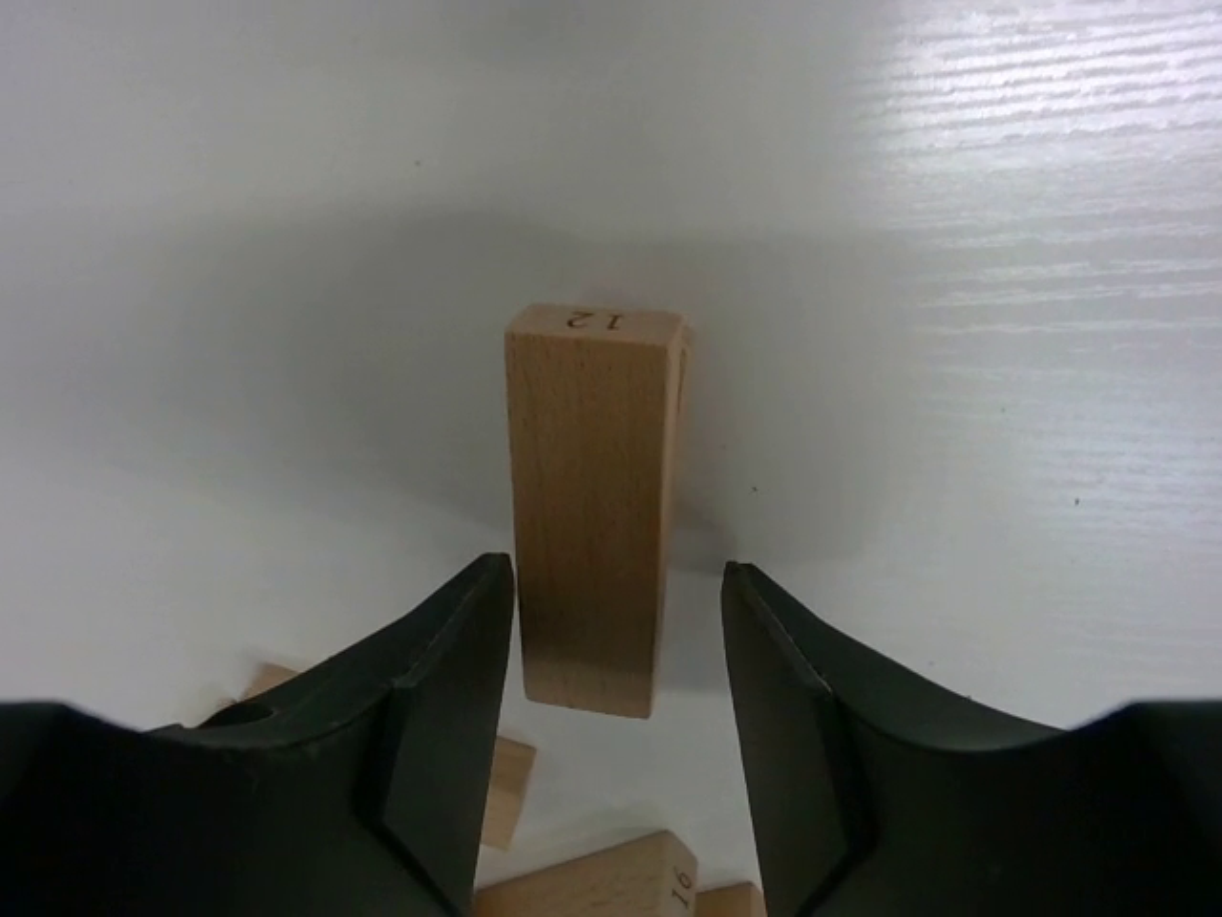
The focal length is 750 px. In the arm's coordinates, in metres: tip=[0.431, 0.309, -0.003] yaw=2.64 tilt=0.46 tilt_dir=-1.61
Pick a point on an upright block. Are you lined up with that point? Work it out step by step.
Upright block: pixel (592, 516)
Going straight down, the gripper lands at: (610, 576)
Offset right in the picture: about 0.001 m
Offset up in the picture: about 0.023 m
Picture right, in the arm's axes = (cos(yaw), sin(yaw)) = (cos(2.64), sin(2.64)) = (-0.877, 0.481)
Picture up, in the arm's axes = (-sin(yaw), cos(yaw)) = (-0.481, -0.877)
Move = offset right * picture right + offset up * picture up = 0.001 * (-0.877, 0.481) + 0.023 * (-0.481, -0.877) = (-0.012, -0.020) m
Goal = tip + move = (0.431, 0.309) + (-0.012, -0.020) = (0.419, 0.289) m
Distance to move = sqrt((-0.012)^2 + (-0.020)^2) = 0.023 m
Lined up (within 0.02 m)? 0.023 >= 0.02, so no
